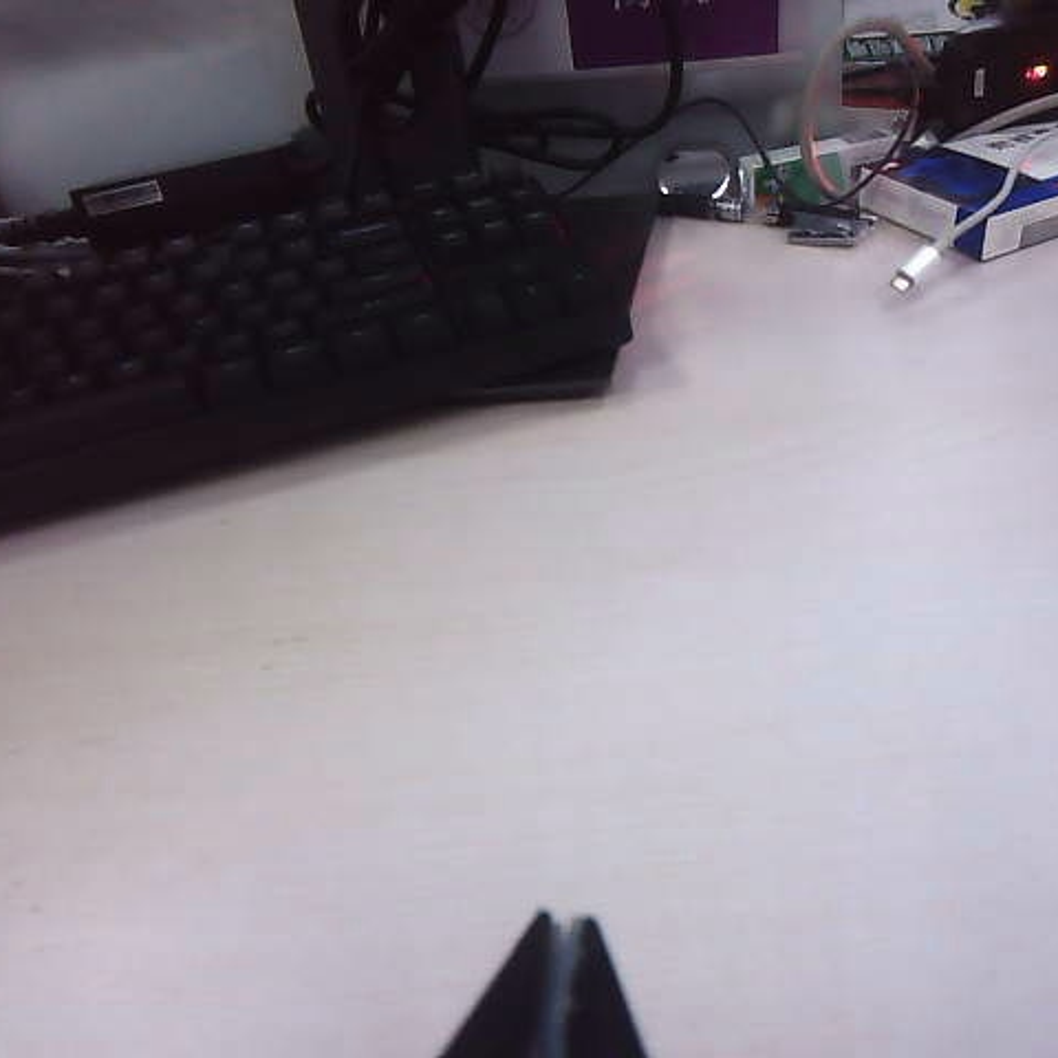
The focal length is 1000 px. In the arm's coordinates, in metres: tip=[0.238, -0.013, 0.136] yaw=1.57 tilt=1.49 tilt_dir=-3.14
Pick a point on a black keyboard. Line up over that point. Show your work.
Black keyboard: at (272, 298)
Going straight down, the gripper lands: below the image
Gap right in the image ~ -0.157 m
Gap up in the image ~ 0.332 m
Image right, in the arm's axes = (cos(yaw), sin(yaw)) = (cos(1.57), sin(1.57)) = (0.001, 1.000)
Image up, in the arm's axes = (-sin(yaw), cos(yaw)) = (-1.000, 0.001)
Move = gap right * image right + gap up * image up = -0.157 * (0.001, 1.000) + 0.332 * (-1.000, 0.001) = (-0.332, -0.157) m
Goal = tip + move = (0.238, -0.013) + (-0.332, -0.157) = (-0.094, -0.170) m
Length of the move = sqrt((-0.332)**2 + (-0.157)**2) = 0.367 m
Already lined up (within 0.02 m)? 0.367 >= 0.02, so no
